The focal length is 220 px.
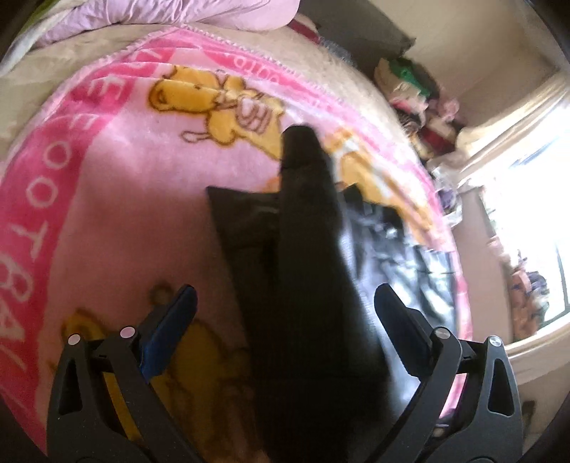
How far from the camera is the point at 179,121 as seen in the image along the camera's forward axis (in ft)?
0.68

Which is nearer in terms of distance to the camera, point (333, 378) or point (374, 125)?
point (333, 378)

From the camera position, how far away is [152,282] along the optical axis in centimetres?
13.3

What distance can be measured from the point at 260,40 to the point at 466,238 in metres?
2.00

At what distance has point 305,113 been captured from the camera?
369mm

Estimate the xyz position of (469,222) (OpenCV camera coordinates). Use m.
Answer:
(1.617, -0.036, 1.416)

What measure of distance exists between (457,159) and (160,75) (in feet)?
6.90

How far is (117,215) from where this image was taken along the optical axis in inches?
5.19

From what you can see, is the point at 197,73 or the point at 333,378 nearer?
the point at 333,378

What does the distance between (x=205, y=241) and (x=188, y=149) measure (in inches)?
4.00

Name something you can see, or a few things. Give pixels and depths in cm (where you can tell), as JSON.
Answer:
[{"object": "pink cartoon blanket", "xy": [118, 199], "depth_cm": 13.6}, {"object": "lilac quilt", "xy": [171, 14]}, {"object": "black leather garment", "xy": [306, 249], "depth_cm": 14.0}, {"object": "bright window", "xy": [527, 213]}]

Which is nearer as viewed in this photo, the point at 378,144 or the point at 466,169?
the point at 378,144

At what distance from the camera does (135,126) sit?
0.559 feet

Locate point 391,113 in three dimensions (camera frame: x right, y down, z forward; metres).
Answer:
(0.653, -0.695, 1.097)

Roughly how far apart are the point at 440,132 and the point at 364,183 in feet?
5.45

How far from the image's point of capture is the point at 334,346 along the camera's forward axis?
108 mm

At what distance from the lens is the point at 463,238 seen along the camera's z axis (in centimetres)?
143.5

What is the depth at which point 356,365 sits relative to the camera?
0.10m
